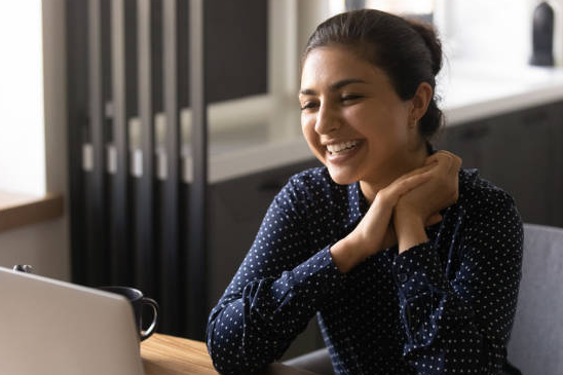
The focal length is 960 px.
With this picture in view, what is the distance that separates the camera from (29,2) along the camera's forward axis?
7.65ft

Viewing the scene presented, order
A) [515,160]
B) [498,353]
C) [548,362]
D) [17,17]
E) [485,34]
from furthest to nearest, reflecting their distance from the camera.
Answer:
[485,34]
[515,160]
[17,17]
[548,362]
[498,353]

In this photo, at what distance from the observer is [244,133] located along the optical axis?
2.67 meters

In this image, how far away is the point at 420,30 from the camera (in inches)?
60.6

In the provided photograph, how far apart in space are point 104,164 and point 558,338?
4.02 feet

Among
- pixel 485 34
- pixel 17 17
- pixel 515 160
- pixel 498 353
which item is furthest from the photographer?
pixel 485 34

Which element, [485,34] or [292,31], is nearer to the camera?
[292,31]

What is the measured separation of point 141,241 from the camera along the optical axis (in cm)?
238

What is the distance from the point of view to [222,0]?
111 inches

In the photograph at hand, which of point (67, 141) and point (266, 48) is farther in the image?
point (266, 48)

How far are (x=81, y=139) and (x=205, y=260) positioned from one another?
0.46 meters

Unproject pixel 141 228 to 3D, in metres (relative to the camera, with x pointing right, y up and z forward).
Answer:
(-0.35, -0.10, 2.38)

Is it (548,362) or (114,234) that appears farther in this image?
(114,234)

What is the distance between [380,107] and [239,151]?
0.96 meters

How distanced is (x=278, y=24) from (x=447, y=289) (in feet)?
6.24

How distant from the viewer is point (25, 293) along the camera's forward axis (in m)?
1.03

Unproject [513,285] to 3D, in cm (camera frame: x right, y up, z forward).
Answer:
(35, -15, 145)

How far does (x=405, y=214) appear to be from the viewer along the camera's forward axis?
4.74 ft

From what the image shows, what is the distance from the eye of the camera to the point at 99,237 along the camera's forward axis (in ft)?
8.02

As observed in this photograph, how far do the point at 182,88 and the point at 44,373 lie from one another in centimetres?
129

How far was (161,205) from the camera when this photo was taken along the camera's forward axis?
92.8 inches

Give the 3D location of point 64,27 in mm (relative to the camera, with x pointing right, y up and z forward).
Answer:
(-534, 394, 2370)

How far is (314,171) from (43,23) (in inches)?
39.7
